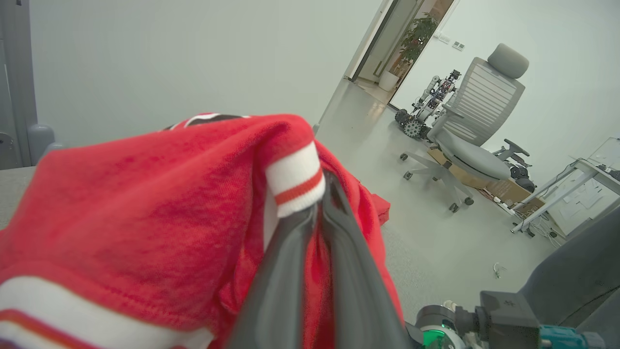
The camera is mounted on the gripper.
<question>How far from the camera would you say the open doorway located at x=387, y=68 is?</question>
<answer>4.09 m</answer>
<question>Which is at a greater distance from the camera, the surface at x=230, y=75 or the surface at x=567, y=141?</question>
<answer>the surface at x=567, y=141</answer>
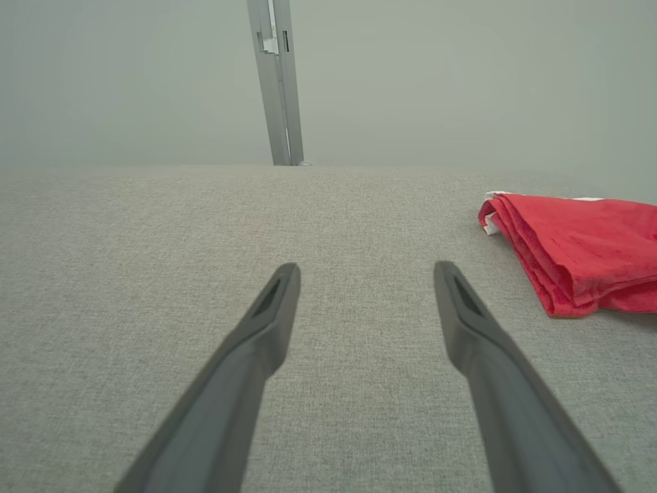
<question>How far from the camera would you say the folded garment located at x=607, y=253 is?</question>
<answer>0.21 m</answer>
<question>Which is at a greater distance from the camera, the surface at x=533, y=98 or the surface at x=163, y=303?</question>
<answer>the surface at x=533, y=98</answer>
